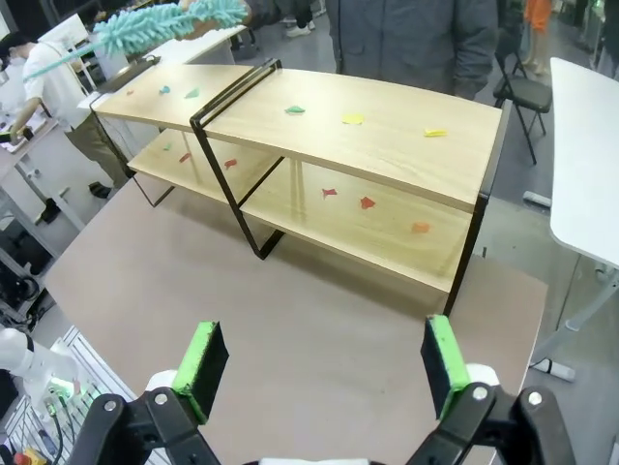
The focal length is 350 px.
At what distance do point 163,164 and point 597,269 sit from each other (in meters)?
1.918

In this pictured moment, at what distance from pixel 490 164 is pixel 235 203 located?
432mm

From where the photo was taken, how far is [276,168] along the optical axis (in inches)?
27.09

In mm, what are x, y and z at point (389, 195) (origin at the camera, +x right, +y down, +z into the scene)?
(137, -76, 591)

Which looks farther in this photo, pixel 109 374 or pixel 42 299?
pixel 42 299

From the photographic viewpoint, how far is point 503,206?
171.0 cm

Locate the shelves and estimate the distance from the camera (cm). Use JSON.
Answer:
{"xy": [387, 127], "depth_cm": 42.3}

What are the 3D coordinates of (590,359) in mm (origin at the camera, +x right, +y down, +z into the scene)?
(1242, 534, 1122)

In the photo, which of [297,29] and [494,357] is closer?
[494,357]

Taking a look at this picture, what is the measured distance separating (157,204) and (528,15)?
3468 mm

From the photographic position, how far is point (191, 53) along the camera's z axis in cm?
176.0

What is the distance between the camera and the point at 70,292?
0.799 m

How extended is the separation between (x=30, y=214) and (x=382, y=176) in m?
3.523

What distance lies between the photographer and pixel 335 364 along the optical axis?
58.8cm

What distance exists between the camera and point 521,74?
2341 millimetres

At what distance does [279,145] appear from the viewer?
1.413ft

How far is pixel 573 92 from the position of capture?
99.1 cm

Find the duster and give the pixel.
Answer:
(155,23)

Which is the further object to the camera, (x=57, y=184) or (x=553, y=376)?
(x=57, y=184)
